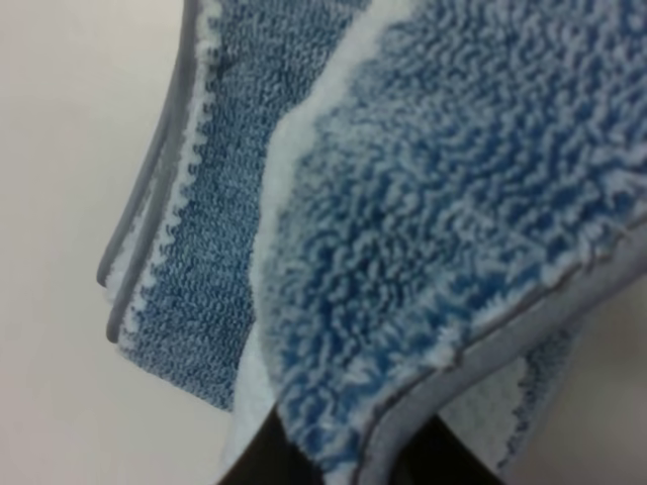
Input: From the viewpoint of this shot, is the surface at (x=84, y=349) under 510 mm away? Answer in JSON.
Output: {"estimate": true}
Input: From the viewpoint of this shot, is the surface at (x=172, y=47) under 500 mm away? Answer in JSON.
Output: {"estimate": true}
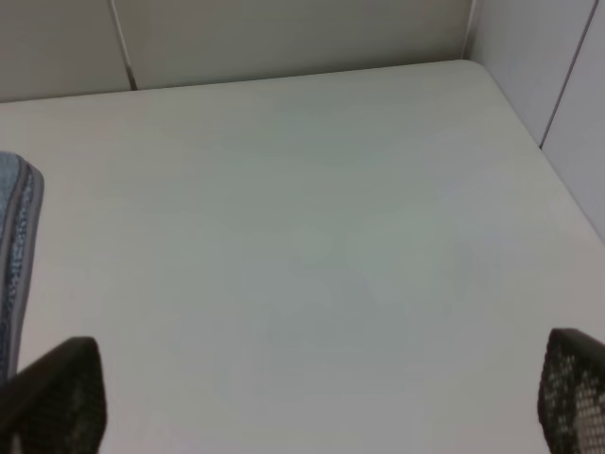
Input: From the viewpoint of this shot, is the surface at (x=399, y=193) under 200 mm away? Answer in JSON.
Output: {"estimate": false}
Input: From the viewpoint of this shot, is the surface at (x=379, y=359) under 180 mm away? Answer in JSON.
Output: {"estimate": false}
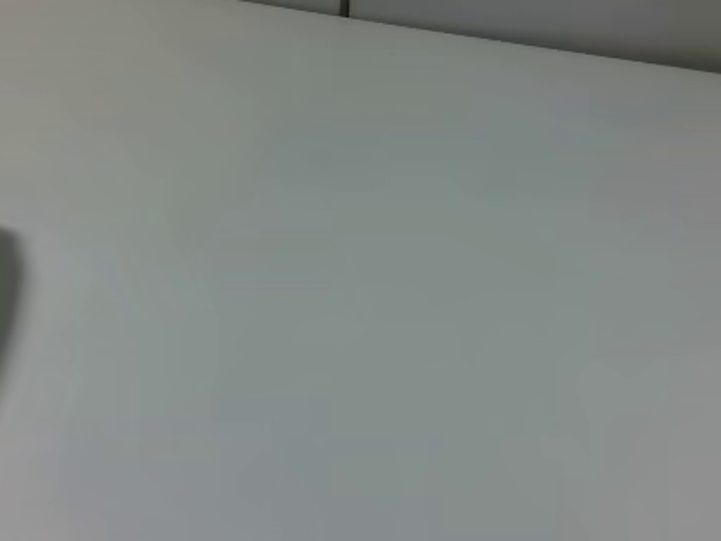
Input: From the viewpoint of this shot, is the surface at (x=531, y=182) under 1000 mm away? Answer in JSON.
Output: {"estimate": true}
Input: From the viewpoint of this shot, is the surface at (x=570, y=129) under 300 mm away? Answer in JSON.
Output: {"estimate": false}
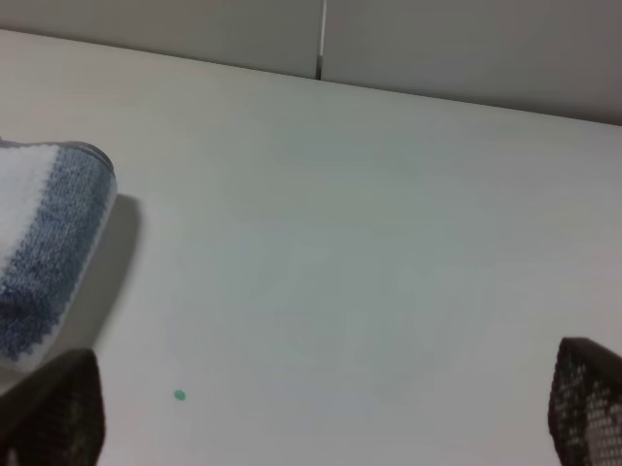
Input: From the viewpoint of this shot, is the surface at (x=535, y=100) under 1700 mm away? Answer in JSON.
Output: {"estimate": true}
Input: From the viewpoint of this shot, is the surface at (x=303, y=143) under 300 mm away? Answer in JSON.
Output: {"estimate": false}
